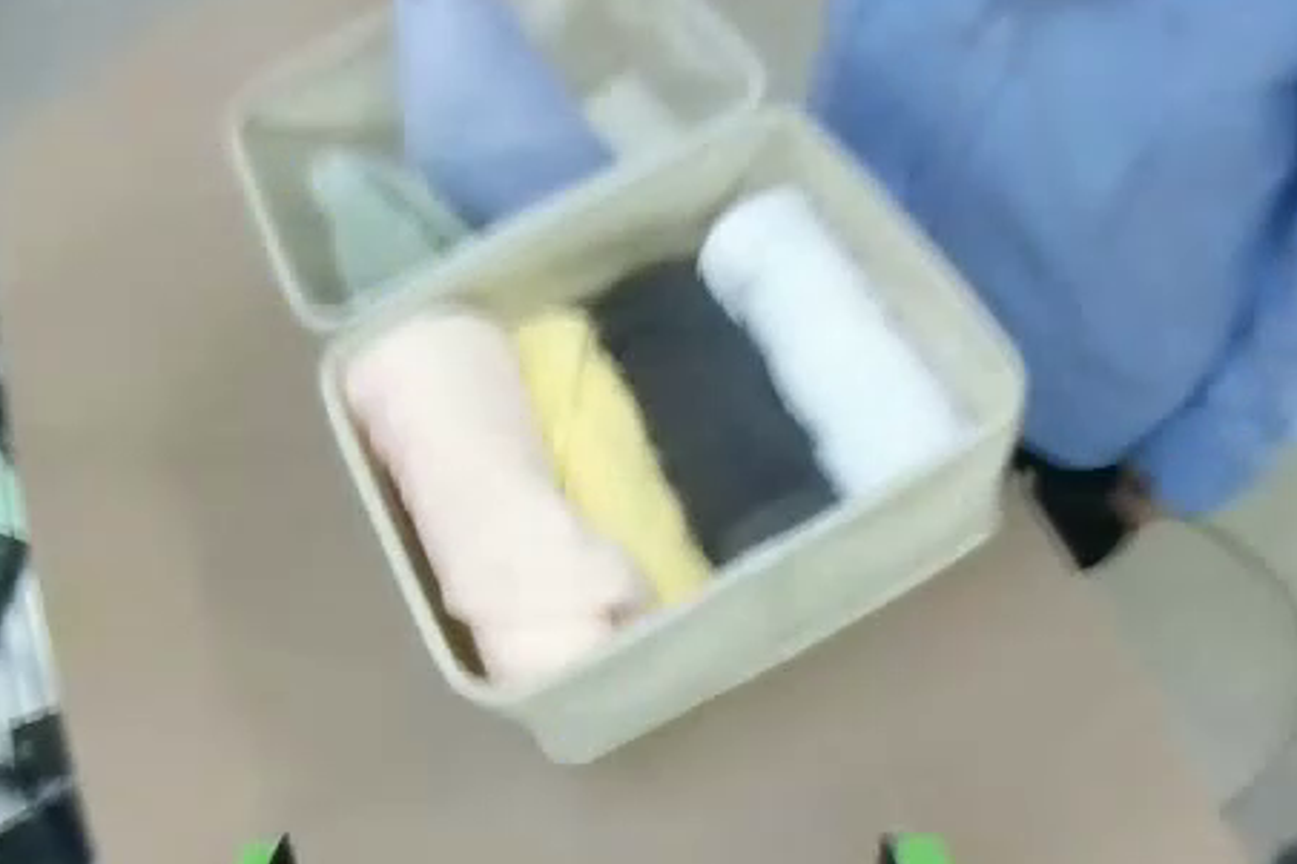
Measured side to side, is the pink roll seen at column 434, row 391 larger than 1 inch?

Yes

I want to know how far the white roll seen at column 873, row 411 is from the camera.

Approx. 19.3 inches

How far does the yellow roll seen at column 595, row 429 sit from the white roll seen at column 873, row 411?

Approx. 5.5 inches

